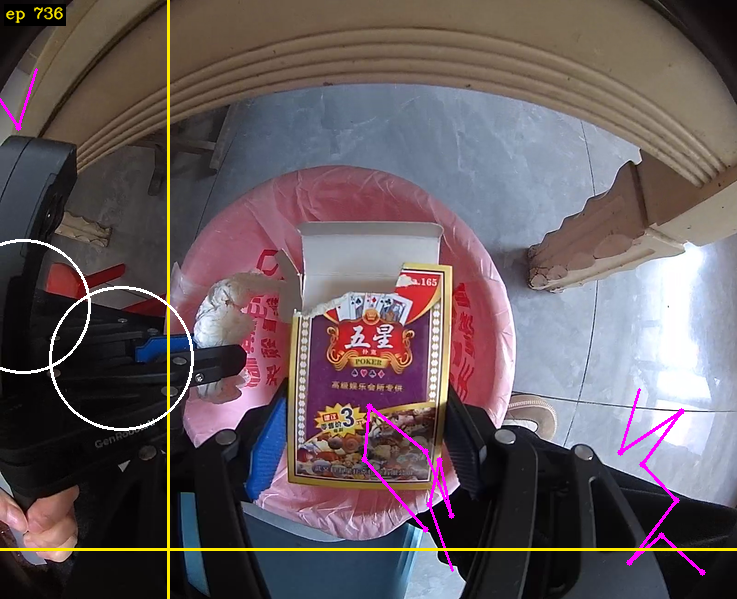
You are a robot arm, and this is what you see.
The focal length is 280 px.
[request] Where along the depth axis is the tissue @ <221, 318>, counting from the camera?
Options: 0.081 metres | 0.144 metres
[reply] 0.144 metres
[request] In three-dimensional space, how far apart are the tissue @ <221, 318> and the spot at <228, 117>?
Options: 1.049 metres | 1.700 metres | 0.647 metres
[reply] 0.647 metres
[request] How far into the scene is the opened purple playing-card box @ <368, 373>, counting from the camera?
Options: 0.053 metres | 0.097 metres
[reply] 0.097 metres
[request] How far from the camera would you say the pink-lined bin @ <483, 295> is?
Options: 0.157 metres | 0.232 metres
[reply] 0.157 metres
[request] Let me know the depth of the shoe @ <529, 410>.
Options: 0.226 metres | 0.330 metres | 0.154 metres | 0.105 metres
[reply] 0.330 metres
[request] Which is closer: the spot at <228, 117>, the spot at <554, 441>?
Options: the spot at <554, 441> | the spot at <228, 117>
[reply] the spot at <554, 441>
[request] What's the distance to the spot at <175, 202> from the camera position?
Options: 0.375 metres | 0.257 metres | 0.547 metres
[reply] 0.547 metres
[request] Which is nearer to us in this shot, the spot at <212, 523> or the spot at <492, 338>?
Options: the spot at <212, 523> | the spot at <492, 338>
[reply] the spot at <212, 523>
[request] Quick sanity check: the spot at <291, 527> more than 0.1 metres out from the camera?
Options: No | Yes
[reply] Yes
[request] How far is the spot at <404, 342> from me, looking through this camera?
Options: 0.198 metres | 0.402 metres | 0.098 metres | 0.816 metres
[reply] 0.098 metres
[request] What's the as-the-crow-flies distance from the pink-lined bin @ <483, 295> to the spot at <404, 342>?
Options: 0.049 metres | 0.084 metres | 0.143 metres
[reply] 0.084 metres
